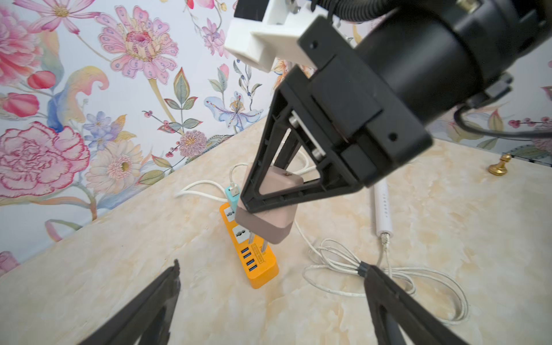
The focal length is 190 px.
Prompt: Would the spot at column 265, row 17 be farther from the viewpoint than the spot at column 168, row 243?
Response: no

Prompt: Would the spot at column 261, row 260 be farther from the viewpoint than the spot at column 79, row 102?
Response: no

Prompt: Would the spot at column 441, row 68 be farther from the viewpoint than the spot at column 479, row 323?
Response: no

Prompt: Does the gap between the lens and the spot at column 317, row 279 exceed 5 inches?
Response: yes

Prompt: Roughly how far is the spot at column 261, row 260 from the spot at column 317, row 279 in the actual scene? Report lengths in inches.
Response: Roughly 3.5 inches.

